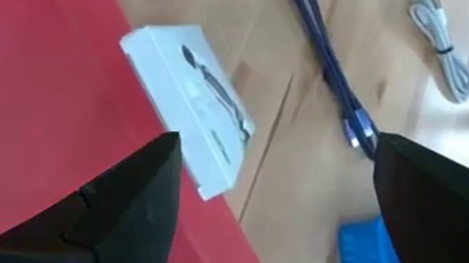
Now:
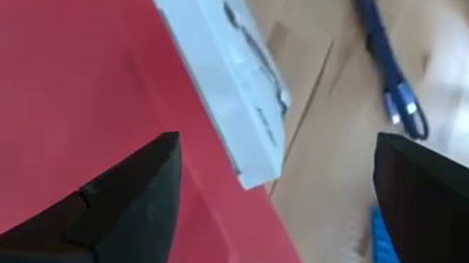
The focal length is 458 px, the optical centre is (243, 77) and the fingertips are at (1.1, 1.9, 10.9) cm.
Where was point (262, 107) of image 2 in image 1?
[216, 130]
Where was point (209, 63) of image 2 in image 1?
[168, 96]
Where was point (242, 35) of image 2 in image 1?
[201, 72]
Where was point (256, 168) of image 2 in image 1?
[213, 182]
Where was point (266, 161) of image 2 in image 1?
[221, 176]
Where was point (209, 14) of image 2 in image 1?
[166, 56]
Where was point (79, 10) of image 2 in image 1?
[62, 60]
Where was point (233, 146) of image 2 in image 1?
[191, 163]
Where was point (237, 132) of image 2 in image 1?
[194, 152]
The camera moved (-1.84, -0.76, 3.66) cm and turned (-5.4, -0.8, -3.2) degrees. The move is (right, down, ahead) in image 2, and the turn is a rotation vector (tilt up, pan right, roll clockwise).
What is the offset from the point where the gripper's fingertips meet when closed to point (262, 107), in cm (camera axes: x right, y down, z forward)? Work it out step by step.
Match in image 1: (216, 130)
Lens distortion: small
Without the rotation = (216, 130) rotated by (5.4, 0.8, 3.2) degrees = (221, 85)
Parallax in x = 221 - 262 = -41 px
Pixels from centre = 221 - 243 = -22 px
Depth = (focal length × move right - pixels from centre × move ahead) / parallax = (458 × (-1.84) - (-22) × 3.66) / (-41) = (-842.72 - (-80.52)) / (-41) = -762.2 / (-41) = 18.6 cm
Right of the camera = (x - centre x) × depth / focal length = (262 - 243) × 18.6 / 458 = 0.8 cm
Down from the camera = (y - centre y) × depth / focal length = (107 - 77) × 18.6 / 458 = 1.2 cm
From the fingertips = (right, down, depth) - fingertips = (0.8, 1.2, 18.6) - (1.1, 1.9, 10.9) = (-0.3, -0.7, 7.7) cm
Between the fingers? no
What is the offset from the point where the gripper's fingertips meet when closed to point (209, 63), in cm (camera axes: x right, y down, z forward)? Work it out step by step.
Match in image 1: (168, 96)
Lens distortion: small
Without the rotation = (168, 96) rotated by (5.4, 0.8, 3.2) degrees = (175, 49)
Parallax in x = 175 - 209 = -34 px
Pixels from centre = 175 - 243 = -68 px
Depth = (focal length × move right - pixels from centre × move ahead) / parallax = (458 × (-1.84) - (-68) × 3.66) / (-34) = (-842.72 - (-248.88)) / (-34) = -593.84 / (-34) = 17.5 cm
Right of the camera = (x - centre x) × depth / focal length = (209 - 243) × 17.5 / 458 = -1.3 cm
Down from the camera = (y - centre y) × depth / focal length = (63 - 77) × 17.5 / 458 = -0.5 cm
From the fingertips = (right, down, depth) - fingertips = (-1.3, -0.5, 17.5) - (1.1, 1.9, 10.9) = (-2.4, -2.4, 6.6) cm
Between the fingers? no
